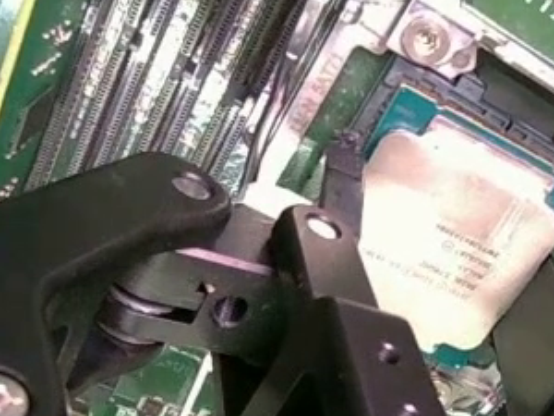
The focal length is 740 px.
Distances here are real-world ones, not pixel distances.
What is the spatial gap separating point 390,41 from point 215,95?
3.5 cm

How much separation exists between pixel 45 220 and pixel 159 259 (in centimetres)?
1.7

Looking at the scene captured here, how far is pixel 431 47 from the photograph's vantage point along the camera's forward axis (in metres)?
0.132

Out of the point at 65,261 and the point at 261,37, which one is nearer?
the point at 65,261

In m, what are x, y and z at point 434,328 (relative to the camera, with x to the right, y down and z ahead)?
(0.033, 0.025, 0.149)

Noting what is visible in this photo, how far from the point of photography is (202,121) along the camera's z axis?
0.147 meters

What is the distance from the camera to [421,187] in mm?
139

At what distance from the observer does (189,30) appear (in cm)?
14.0

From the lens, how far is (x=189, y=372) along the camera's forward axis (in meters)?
0.182

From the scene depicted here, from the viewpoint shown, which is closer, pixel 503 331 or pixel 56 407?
pixel 56 407

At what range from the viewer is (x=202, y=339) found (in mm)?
108

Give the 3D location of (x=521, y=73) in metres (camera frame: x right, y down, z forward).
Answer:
(0.044, -0.024, 0.129)

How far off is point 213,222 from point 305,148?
4.7 centimetres

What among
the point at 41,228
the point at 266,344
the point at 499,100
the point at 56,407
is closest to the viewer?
the point at 56,407

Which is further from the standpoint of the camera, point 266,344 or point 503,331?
point 503,331

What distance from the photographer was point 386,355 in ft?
0.270

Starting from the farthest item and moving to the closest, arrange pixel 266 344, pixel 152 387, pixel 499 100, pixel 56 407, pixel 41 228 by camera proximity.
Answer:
pixel 152 387 > pixel 499 100 > pixel 266 344 > pixel 41 228 > pixel 56 407

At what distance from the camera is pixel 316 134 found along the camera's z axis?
0.147 meters

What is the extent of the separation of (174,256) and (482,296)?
0.236ft

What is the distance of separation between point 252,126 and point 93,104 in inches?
1.17

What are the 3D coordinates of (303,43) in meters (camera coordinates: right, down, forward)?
(0.005, -0.030, 0.139)

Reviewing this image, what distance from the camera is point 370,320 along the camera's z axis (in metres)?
0.086
